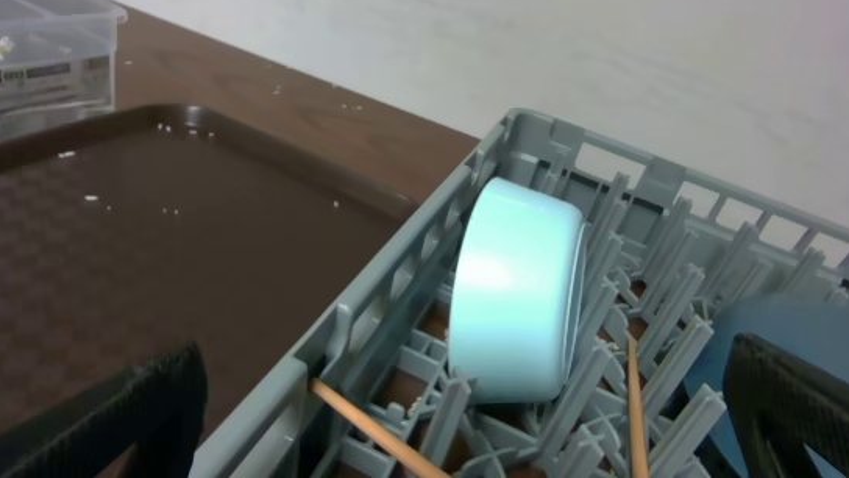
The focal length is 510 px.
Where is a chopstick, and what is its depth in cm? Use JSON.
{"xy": [383, 433], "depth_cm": 18.5}
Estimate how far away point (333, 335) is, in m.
0.199
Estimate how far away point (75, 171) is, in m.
0.376
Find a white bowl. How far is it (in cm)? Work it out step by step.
Location: (518, 277)
Edges: (503, 402), (530, 189)
Size in pixels = √((530 − 503)² + (402 − 189)²) = 215 px
Real size ≈ 10.1 cm
Distance = focal length × real size ÷ size in pixels = 510 × 10.1 ÷ 215 = 24.0 cm
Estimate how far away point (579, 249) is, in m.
0.239
